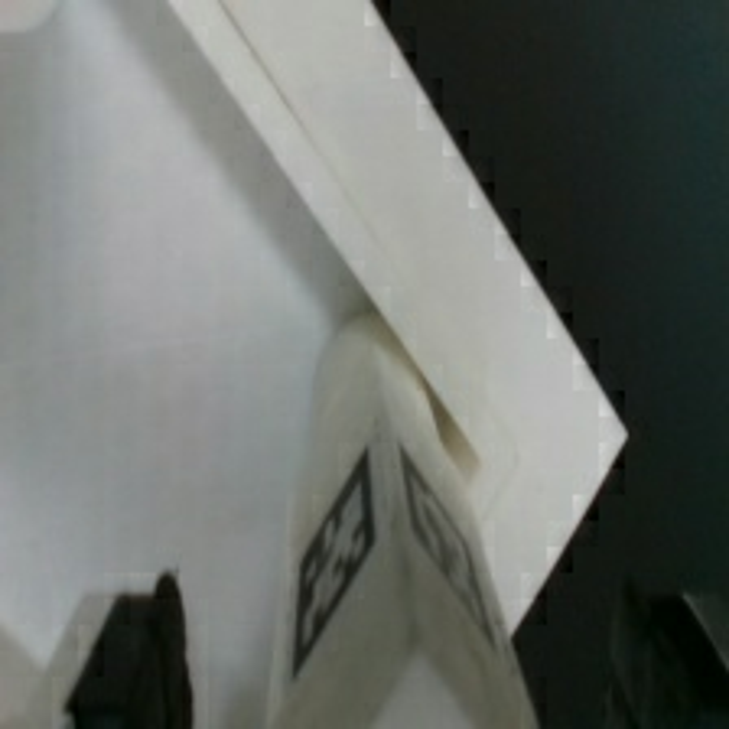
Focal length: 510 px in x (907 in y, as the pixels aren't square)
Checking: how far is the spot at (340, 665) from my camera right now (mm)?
75
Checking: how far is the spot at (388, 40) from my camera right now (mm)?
111
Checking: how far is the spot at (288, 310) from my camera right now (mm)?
147
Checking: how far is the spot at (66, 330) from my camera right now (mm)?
144
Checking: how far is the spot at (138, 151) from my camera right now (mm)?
136
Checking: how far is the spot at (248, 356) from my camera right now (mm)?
149
